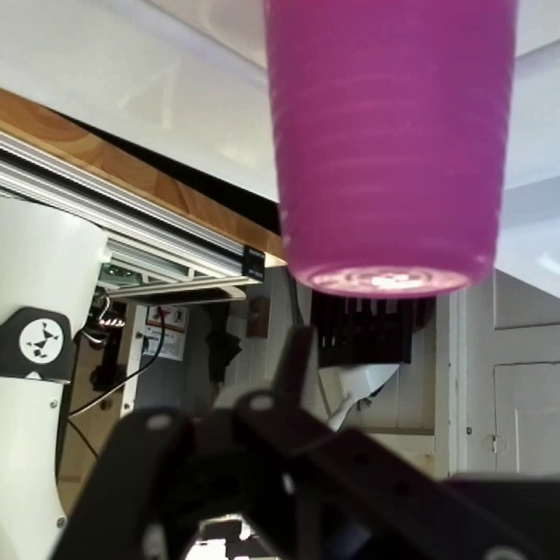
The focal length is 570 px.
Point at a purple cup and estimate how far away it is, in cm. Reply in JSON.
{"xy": [390, 148], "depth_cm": 12.8}
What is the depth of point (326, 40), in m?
0.132
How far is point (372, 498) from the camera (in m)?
0.082
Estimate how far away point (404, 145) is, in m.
0.128
